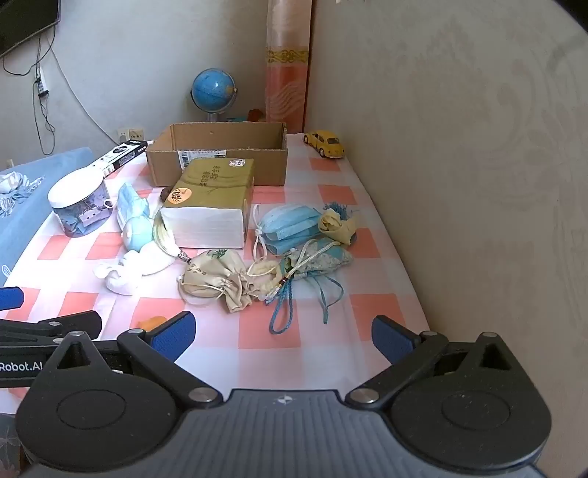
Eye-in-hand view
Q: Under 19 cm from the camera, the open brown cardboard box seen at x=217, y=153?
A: No.
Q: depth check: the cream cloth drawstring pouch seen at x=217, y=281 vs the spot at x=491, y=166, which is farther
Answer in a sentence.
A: Of the cream cloth drawstring pouch seen at x=217, y=281 and the spot at x=491, y=166, the more distant from the viewpoint is the cream cloth drawstring pouch seen at x=217, y=281.
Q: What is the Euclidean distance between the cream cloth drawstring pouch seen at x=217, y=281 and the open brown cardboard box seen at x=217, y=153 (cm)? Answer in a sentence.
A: The direct distance between the cream cloth drawstring pouch seen at x=217, y=281 and the open brown cardboard box seen at x=217, y=153 works out to 22.3 cm.
